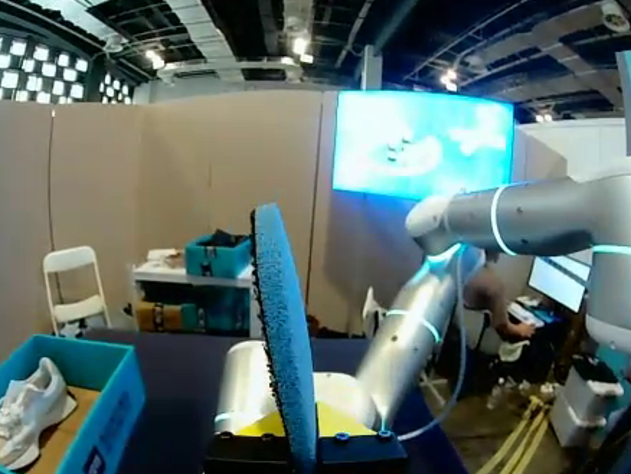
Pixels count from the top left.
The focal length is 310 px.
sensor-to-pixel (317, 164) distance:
2.09 m
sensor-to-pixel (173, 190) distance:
2.20 m
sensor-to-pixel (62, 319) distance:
1.51 m
